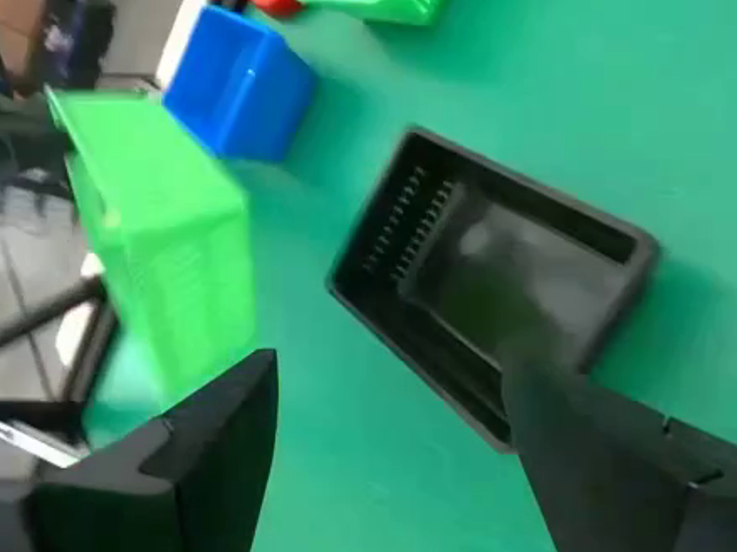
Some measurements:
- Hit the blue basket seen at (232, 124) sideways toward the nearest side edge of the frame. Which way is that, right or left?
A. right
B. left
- B.
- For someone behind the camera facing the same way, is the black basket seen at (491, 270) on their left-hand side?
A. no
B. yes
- A.
